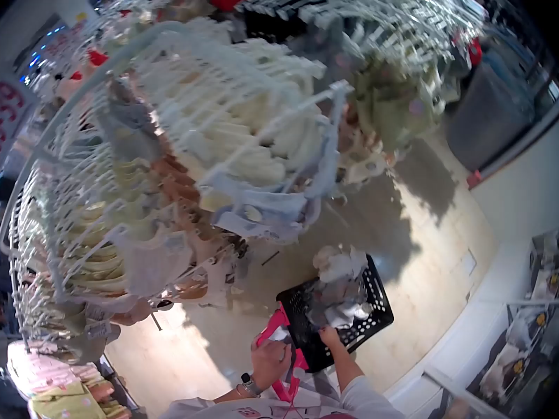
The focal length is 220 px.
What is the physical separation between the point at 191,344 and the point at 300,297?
34.67 inches

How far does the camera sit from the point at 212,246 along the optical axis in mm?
714

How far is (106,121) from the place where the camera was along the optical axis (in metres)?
0.400

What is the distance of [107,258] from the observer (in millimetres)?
362

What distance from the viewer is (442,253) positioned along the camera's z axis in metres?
1.211

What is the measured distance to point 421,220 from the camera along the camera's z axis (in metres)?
1.299

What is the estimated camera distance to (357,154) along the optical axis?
2.398 ft

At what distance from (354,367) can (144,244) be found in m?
0.601

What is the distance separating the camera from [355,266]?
0.847 metres

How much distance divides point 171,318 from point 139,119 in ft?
4.582

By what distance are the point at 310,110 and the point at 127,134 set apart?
0.482m

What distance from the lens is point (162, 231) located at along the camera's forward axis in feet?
1.223

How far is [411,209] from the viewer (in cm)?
133.3

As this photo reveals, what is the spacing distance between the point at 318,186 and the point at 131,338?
5.986 feet

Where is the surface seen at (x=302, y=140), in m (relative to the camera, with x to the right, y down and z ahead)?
(0.044, -0.127, 0.382)

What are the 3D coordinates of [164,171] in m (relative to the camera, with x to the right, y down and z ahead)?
(-0.458, -0.156, 0.763)

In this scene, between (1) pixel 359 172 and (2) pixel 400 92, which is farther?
(1) pixel 359 172

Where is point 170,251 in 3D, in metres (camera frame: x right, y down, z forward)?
(-0.218, 0.083, 0.389)

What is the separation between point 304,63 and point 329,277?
75.8 centimetres
